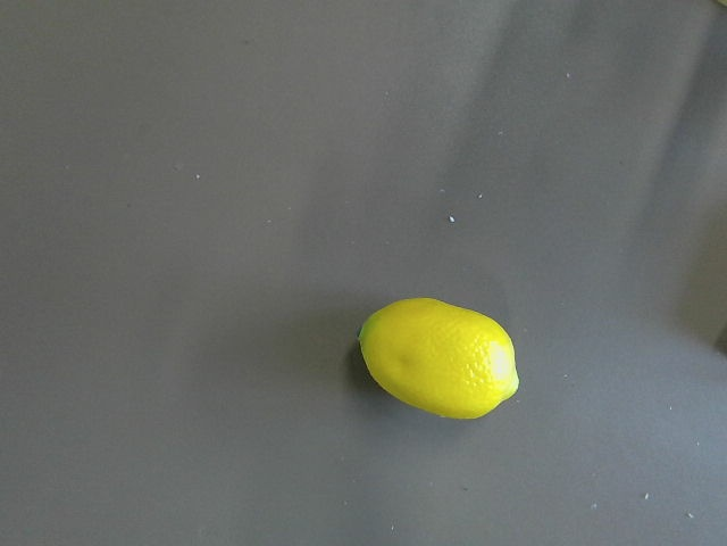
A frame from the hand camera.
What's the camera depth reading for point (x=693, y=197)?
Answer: Its depth is about 33 cm.
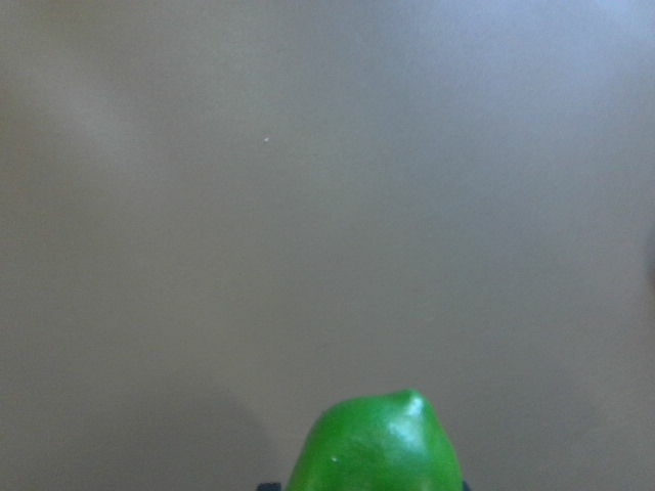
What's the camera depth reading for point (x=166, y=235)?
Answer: Its depth is about 23 cm.
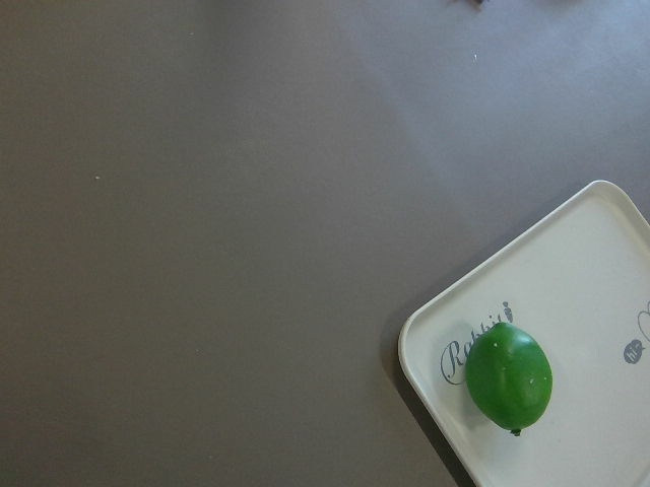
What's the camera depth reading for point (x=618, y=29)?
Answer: Its depth is about 57 cm.
